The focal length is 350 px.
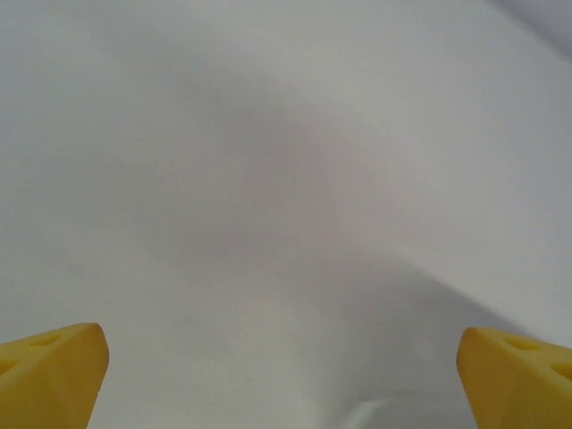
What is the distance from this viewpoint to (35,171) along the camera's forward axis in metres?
0.197

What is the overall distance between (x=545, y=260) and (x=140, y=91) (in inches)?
14.92

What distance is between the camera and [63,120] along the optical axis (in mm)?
210

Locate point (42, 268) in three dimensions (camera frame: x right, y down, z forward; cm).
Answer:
(-12.9, 2.9, 18.6)

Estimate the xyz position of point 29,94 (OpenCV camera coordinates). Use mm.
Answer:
(-151, -72, 207)

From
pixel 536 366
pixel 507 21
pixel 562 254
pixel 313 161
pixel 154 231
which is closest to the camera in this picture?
pixel 536 366

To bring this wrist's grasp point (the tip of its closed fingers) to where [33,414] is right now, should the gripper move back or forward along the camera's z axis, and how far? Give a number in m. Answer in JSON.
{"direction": "back", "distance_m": 0.025}

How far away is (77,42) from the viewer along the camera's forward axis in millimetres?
225

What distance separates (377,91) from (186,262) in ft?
0.720

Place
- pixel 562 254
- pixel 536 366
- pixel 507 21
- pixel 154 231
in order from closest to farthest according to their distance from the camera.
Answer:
pixel 536 366
pixel 154 231
pixel 562 254
pixel 507 21

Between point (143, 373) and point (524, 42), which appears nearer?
point (143, 373)

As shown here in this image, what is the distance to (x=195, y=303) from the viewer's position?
209 millimetres

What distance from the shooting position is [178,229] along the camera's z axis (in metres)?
0.217

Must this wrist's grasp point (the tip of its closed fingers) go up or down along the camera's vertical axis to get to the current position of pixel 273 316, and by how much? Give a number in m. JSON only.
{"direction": "down", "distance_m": 0.031}

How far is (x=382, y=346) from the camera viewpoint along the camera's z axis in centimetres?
24.6

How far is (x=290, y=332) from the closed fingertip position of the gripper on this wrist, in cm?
13.8

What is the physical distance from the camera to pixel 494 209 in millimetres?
322

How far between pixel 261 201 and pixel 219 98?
3.18 inches

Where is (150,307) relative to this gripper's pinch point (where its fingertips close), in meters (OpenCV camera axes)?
(-0.078, 0.018, 0.107)

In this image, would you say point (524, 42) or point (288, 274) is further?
point (524, 42)

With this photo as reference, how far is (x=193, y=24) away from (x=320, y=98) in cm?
11.1

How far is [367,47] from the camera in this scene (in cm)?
31.8

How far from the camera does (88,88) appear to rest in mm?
220

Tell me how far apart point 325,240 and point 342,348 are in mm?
73

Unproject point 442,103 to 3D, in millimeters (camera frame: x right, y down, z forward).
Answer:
(154, -107, 335)

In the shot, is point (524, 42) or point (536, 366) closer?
point (536, 366)

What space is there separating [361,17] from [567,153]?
0.276 m
